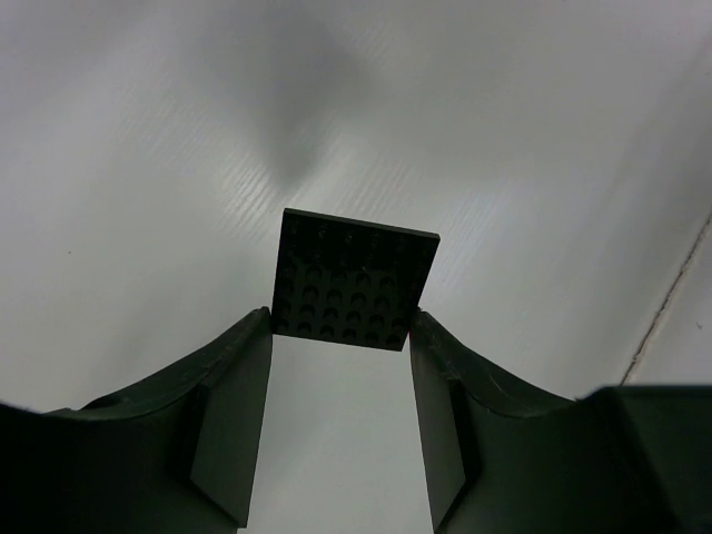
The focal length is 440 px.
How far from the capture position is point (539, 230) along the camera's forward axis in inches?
13.66

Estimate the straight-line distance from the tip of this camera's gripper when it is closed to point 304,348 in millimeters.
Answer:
155

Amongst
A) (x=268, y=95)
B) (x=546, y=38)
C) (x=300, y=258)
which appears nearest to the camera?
(x=300, y=258)

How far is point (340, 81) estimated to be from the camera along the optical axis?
29.8cm

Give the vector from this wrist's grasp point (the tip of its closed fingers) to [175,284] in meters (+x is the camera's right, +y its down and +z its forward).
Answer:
(-0.109, -0.008, 0.123)

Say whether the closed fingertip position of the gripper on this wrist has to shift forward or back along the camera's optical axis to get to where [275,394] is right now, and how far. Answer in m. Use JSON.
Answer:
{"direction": "forward", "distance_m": 0.143}

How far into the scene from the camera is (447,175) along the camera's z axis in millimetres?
323

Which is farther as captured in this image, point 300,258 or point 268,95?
point 268,95

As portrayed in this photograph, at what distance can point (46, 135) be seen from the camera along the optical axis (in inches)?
9.84

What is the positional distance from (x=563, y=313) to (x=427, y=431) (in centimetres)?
28.4

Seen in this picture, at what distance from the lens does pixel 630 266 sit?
37.4cm

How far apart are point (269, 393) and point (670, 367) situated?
351 mm

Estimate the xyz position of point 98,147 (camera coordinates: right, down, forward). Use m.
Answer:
(-0.156, -0.072, 0.258)

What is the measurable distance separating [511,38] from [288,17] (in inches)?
6.75

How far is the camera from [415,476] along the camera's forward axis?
323 mm

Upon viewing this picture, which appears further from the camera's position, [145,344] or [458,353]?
[145,344]

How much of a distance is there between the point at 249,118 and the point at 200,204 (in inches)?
2.52

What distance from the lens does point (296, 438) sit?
297 mm

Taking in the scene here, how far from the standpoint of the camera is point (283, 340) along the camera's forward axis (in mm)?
293

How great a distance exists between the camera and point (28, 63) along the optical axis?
246mm

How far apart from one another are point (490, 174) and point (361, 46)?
0.435ft

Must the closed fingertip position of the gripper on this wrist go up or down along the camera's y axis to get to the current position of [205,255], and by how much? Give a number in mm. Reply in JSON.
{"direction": "up", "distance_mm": 26}

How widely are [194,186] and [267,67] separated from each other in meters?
0.092

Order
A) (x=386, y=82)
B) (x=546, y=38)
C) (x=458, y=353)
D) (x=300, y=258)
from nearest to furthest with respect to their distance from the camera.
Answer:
(x=458, y=353)
(x=300, y=258)
(x=386, y=82)
(x=546, y=38)

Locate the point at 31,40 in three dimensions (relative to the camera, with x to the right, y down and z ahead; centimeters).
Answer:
(-18.7, -12.9, 24.6)

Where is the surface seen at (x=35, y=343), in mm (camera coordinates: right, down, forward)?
(-190, 44, 252)

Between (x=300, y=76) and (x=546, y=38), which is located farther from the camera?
(x=546, y=38)
